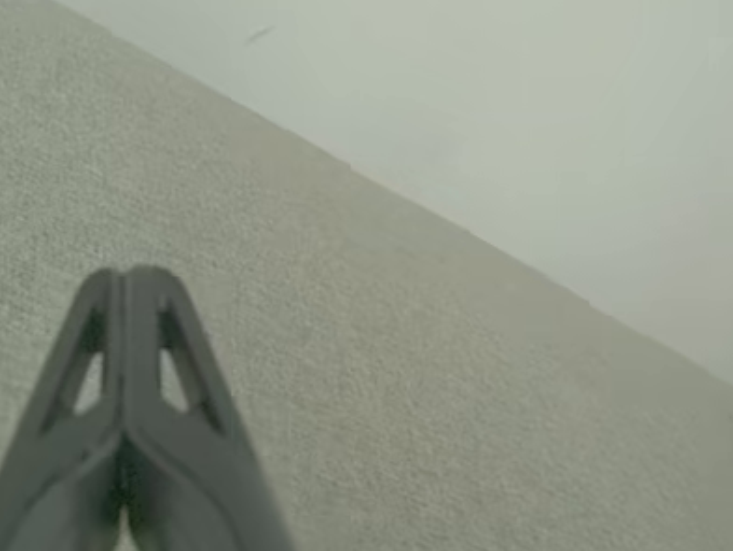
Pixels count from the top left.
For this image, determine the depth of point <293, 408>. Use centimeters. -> About 27.8 cm
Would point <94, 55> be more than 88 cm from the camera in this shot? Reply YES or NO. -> NO
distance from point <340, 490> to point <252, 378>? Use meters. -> About 0.039 m
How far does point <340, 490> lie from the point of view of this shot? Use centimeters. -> About 26.8 cm
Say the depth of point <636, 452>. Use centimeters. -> About 44.6 cm
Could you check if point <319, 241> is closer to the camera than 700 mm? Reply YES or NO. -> YES
